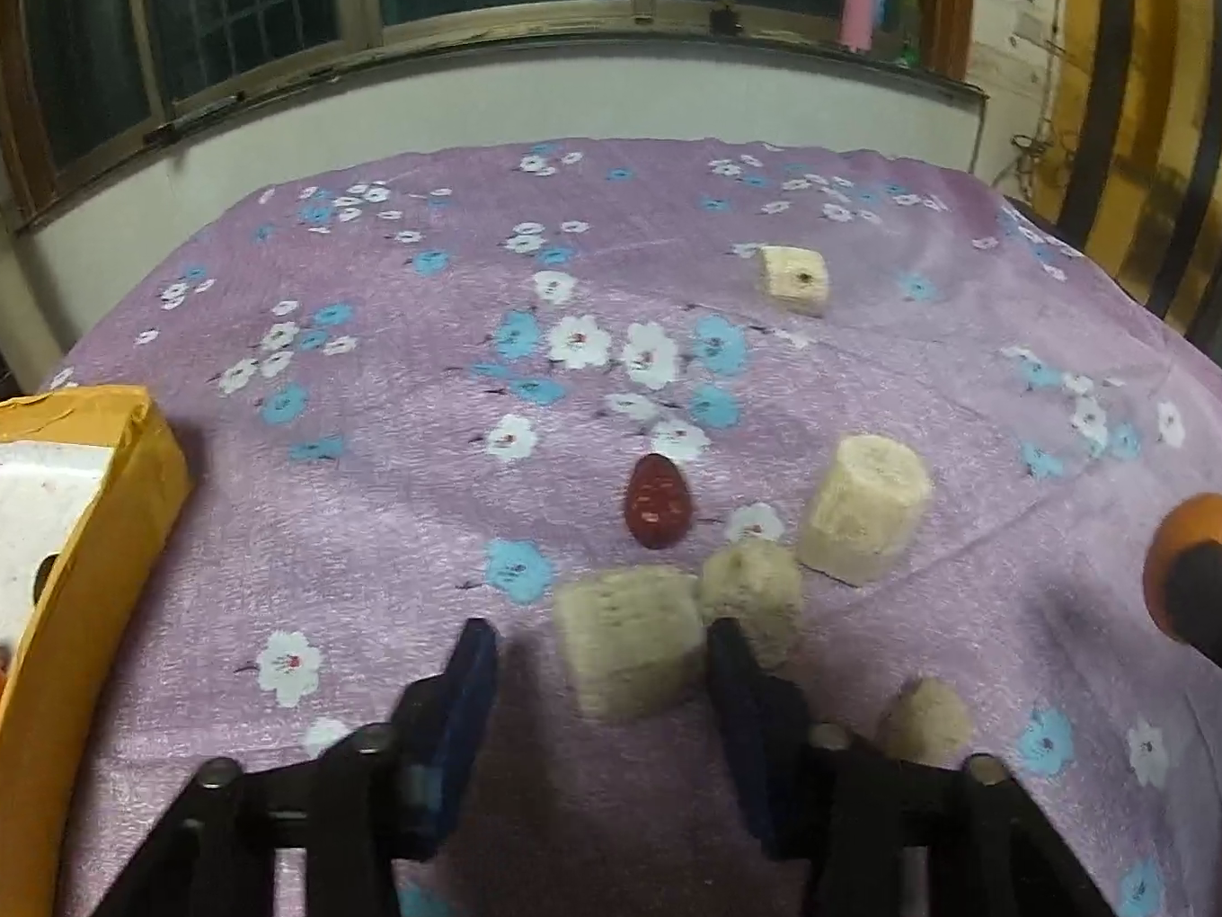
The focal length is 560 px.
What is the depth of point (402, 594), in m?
0.144
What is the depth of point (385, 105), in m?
0.878
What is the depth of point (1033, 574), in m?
0.138
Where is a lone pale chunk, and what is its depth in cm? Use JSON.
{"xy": [796, 280], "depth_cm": 21.3}
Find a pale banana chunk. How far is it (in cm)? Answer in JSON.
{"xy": [625, 648], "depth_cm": 10.6}
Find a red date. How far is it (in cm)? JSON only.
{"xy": [657, 500], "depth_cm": 14.9}
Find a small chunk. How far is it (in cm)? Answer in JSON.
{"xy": [922, 721], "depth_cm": 10.3}
